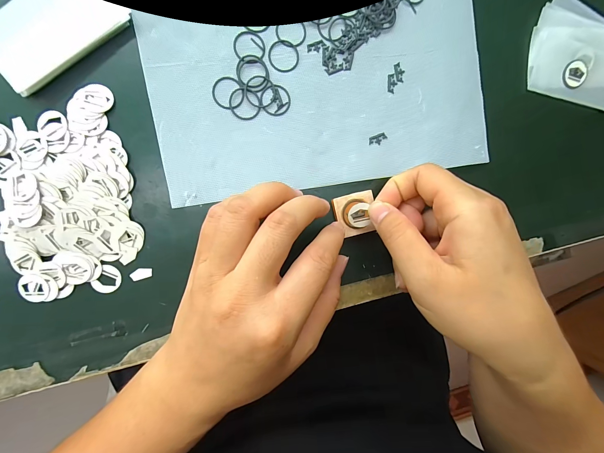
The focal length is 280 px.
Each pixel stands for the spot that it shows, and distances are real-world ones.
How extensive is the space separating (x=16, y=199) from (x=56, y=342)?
9.2cm

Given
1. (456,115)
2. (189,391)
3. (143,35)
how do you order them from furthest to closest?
1. (456,115)
2. (143,35)
3. (189,391)

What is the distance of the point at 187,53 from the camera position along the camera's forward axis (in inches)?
7.11

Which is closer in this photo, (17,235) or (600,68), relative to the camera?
(17,235)

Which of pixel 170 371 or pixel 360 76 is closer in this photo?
pixel 170 371

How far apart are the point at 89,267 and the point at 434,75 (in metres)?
0.270

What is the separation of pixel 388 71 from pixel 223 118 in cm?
12.2

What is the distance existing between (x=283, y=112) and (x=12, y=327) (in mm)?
221

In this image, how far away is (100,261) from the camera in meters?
0.179

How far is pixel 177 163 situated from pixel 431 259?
6.54 inches

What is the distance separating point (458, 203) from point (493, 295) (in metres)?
0.048

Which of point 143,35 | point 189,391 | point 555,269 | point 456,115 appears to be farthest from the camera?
point 555,269

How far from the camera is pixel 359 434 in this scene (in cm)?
21.8

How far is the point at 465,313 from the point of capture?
13.9 cm

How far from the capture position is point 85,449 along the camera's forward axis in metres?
0.165

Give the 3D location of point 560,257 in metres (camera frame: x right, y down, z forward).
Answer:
(1.037, 0.123, 1.120)

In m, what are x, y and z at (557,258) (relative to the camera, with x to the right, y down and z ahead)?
(1.032, 0.131, 1.129)

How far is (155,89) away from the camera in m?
0.179

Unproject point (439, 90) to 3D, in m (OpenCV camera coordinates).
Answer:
(0.100, -0.100, 0.204)

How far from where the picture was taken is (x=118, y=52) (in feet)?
0.572

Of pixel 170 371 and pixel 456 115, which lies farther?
pixel 456 115

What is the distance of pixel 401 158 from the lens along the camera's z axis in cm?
20.5

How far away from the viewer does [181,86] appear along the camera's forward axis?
0.181 meters
